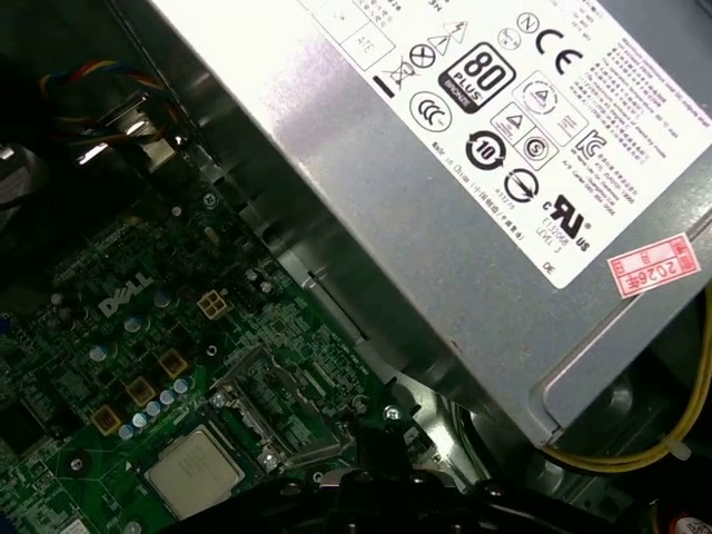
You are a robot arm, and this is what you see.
Give the depth of the surface at (570,422) relative to the camera. I need it in inches. Answer: 2.7 inches
Pick the nearer of the surface at (144,465) and the surface at (355,245). Answer: the surface at (355,245)
Measure the straight-line distance from the surface at (127,340) to the surface at (96,75). I need it in inches. Answer: 4.6 inches
